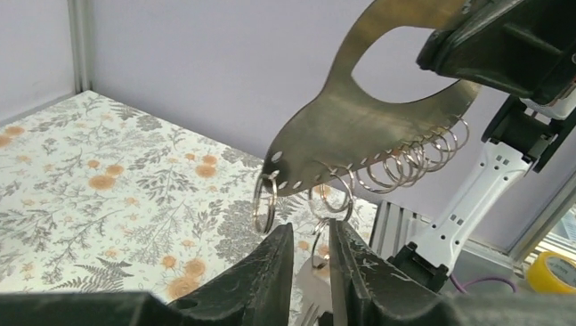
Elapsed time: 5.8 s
**Is the thin metal plate at (355, 115) more distant from the camera than 3 inches? (Y/N)**
Y

**Estimate the real-world distance between the yellow tape roll at (557, 272) and point (356, 107).**
30.1 inches

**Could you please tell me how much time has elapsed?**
The elapsed time is 5.8 s.

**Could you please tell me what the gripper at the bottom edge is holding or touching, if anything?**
Possibly a metal ring

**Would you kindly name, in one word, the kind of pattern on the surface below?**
Floral

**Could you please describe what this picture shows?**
A curved metal plate with a row of rings along its edge hangs from a black and white robotic arm, above a table covered in a leafy, flowered print, with dark gripper fingers at the bottom of the view.

